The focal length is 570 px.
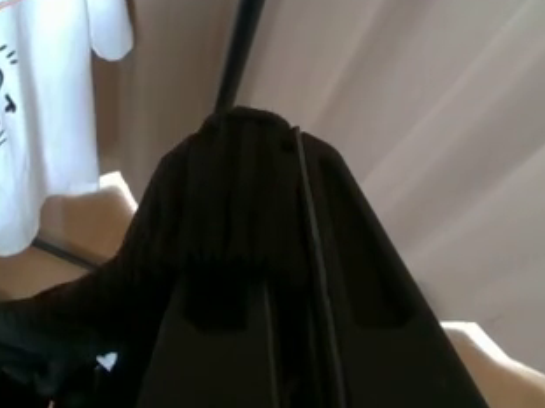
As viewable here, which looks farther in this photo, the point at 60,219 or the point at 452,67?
the point at 60,219

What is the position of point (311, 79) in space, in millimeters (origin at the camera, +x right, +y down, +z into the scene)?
(52, -175, 791)

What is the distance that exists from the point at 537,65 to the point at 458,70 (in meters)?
0.085

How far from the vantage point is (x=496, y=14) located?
59.8 centimetres

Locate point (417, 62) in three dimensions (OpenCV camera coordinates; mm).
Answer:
(176, -174, 696)

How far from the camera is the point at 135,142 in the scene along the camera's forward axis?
1.084 metres

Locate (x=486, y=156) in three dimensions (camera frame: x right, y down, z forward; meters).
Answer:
(0.298, -0.068, 0.814)

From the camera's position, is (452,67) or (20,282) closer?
(452,67)

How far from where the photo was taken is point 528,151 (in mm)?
771

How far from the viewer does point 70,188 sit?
38.27 inches

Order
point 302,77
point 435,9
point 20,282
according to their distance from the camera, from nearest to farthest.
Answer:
point 435,9 < point 302,77 < point 20,282

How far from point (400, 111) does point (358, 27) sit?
0.494ft

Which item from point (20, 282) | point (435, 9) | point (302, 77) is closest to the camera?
point (435, 9)

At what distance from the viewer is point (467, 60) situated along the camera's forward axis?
66.5cm

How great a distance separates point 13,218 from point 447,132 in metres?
0.671

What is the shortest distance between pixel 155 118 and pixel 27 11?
41.9 centimetres

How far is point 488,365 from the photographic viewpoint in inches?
56.14

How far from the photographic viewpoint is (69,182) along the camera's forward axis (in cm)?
95.6

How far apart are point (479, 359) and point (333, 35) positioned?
40.22 inches

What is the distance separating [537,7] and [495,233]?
1.594 ft

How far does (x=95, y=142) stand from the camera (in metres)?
0.898

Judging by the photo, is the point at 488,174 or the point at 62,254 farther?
the point at 62,254

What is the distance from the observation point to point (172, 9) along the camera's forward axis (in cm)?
76.6
